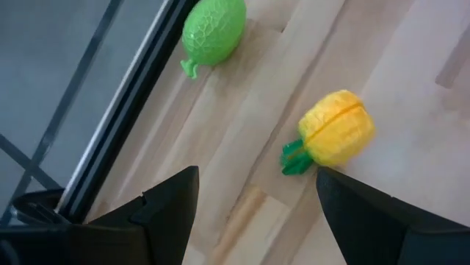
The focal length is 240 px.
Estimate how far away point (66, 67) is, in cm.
149.1
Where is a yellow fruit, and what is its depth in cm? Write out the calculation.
Location: (334, 132)
Edges: (287, 174), (363, 103)
Size in the image = √((363 - 287)² + (174 - 103)²) = 104 px
True size ≈ 7.8 cm
Depth = focal length · true size / size in the image = 240 · 7.8 / 104 = 18.0 cm
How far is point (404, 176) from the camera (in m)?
0.190
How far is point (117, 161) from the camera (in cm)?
26.4
